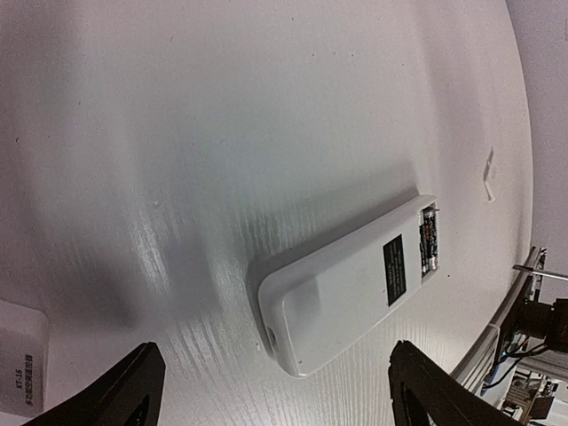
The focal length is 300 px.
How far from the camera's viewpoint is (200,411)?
0.114m

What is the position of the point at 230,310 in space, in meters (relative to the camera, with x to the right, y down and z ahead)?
(-0.019, 0.042, 0.120)

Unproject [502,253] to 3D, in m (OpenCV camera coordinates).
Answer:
(0.307, 0.062, 0.327)

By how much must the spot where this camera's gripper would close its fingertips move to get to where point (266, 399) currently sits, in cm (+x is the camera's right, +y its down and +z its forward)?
(-0.4, 4.6, 4.1)

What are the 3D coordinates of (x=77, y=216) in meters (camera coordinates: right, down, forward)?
(-0.066, 0.003, 0.086)

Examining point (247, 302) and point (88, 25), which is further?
point (247, 302)

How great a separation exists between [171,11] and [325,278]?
0.124m

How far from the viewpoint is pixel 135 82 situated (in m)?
0.092

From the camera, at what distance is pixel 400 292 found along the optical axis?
6.10 inches

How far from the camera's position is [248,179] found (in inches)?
4.70

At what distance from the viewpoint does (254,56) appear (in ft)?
0.379

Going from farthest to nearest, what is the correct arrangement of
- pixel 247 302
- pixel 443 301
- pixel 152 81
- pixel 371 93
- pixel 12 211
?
1. pixel 443 301
2. pixel 371 93
3. pixel 247 302
4. pixel 152 81
5. pixel 12 211

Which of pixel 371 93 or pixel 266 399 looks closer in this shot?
pixel 266 399

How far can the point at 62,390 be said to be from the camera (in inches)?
3.23

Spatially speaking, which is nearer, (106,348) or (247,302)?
(106,348)

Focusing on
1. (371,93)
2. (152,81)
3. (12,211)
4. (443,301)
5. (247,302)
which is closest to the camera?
(12,211)

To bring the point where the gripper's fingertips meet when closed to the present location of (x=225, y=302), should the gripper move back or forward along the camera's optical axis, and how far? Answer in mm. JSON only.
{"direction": "forward", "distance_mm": 25}

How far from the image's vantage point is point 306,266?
0.122m

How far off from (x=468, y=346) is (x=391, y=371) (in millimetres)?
307

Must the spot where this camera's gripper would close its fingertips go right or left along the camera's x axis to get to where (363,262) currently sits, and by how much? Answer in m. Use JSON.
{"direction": "right", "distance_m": 0.041}

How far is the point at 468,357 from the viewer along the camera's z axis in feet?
0.983

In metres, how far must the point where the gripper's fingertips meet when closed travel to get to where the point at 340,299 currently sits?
0.047

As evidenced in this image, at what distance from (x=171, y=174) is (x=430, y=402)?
4.28 inches

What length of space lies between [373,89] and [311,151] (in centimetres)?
6.0

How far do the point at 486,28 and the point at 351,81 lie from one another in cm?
31.5

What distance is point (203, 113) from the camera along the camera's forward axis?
0.107m

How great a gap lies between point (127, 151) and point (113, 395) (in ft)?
0.250
